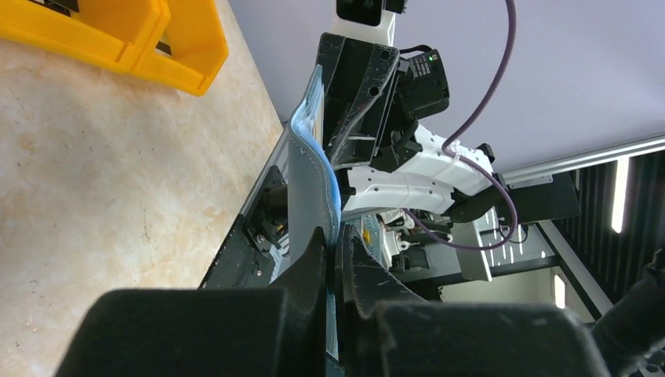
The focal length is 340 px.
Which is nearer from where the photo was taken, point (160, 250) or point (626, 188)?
point (160, 250)

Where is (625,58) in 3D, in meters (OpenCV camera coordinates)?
(0.598, -0.270, 0.697)

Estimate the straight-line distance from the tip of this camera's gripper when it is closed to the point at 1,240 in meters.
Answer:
0.230

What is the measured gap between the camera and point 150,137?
369 mm

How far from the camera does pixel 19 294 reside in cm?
22.0

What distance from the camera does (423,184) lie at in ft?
1.879

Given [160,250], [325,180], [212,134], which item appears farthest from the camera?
[212,134]

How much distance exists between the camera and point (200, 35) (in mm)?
418

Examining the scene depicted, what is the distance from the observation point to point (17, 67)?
9.94 inches

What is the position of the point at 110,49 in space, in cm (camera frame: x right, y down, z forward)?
(-19.8, -12.0, 29.0)

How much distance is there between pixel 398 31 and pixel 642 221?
3.771 metres

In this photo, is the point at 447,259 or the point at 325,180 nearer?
the point at 325,180

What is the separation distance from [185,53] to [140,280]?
0.914 ft

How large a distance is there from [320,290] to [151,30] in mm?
328

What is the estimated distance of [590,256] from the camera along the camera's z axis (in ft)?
13.348

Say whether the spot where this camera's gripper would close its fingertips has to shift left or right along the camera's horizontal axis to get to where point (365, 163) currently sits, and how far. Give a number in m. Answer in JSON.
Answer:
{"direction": "right", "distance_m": 0.025}

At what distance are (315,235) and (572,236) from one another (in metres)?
5.043

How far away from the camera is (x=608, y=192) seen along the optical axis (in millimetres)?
3551

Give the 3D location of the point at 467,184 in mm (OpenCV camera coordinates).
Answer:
(209, -6, 545)

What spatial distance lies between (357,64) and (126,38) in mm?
210

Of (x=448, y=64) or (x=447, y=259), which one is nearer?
(x=448, y=64)

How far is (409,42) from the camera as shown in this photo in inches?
28.01

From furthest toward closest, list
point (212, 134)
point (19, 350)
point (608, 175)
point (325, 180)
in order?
point (608, 175), point (212, 134), point (19, 350), point (325, 180)

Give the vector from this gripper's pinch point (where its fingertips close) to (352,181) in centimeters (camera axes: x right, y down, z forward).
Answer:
(2.3, -3.0, 39.4)

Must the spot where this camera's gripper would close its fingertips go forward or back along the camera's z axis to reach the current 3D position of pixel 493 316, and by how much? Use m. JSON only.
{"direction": "back", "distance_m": 0.116}

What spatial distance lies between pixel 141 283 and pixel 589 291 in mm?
4970

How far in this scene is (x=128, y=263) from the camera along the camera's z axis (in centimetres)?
30.5
